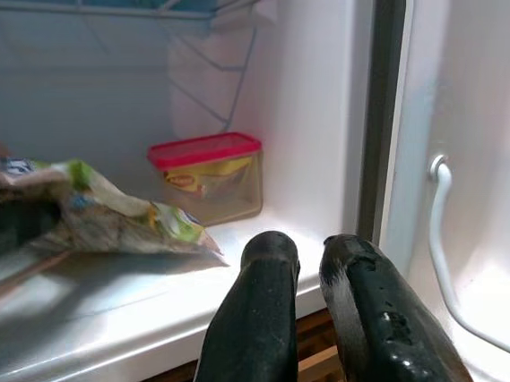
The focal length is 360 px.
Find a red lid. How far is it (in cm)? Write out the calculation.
Pixel: (211, 148)
Endpoints: (148, 159), (255, 139)
Size in pixels = sqrt((255 - 148)^2 + (159 - 139)^2) = 109 px
True size: about 10.1 cm
Distance from the camera = focal length * true size / size in pixels = 360 * 10.1 / 109 = 33.4 cm
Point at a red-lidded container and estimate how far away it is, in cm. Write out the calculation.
Pixel: (211, 172)
Endpoints: (166, 187), (260, 171)
Size in pixels = sqrt((260 - 166)^2 + (187 - 171)^2) = 95 px
True size: about 9.0 cm
Distance from the camera = focal length * true size / size in pixels = 360 * 9.0 / 95 = 34.1 cm
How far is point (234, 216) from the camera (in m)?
0.351
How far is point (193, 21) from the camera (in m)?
0.385
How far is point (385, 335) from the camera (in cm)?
6.0
